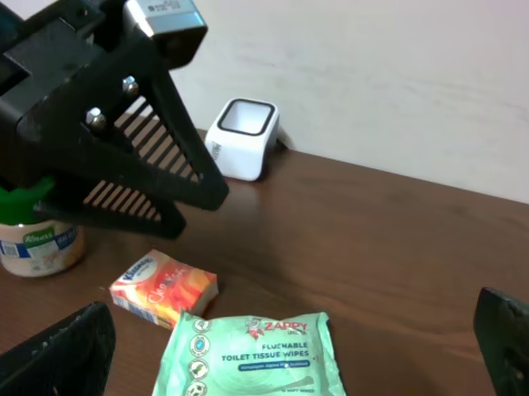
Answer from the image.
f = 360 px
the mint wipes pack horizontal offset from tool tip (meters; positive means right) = -0.031
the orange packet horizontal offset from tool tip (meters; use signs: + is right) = -0.099
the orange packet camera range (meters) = 0.285
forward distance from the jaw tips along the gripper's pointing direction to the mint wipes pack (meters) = 0.102
